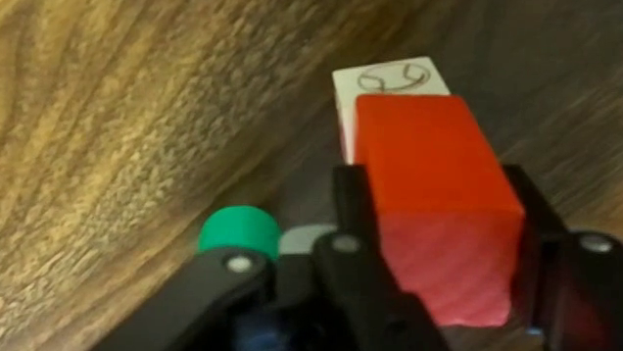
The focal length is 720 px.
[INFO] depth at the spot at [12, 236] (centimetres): 24
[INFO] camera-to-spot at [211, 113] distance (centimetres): 22
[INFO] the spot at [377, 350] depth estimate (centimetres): 9
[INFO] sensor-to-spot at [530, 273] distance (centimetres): 14
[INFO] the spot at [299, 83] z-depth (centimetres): 22
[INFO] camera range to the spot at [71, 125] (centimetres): 22
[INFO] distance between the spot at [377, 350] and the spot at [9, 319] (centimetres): 21
